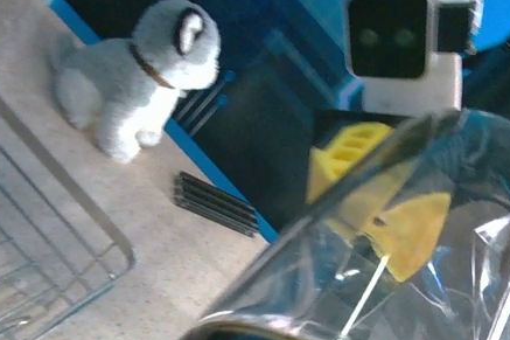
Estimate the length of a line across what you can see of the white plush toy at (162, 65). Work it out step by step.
True span ≈ 22.8 cm
Endpoints: (73, 124), (217, 30)
Apparent span = √((217 - 73)² + (124 - 30)²) = 172 px
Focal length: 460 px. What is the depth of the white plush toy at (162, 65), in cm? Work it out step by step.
Distance = focal length · true span / apparent span = 460 · 22.8 / 172 = 61.0 cm
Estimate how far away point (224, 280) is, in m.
0.643
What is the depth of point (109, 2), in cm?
78.1
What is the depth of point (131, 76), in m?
0.580
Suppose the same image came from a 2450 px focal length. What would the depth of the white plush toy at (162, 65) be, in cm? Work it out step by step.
Distance = focal length · true span / apparent span = 2450 · 22.8 / 172 = 324.8 cm
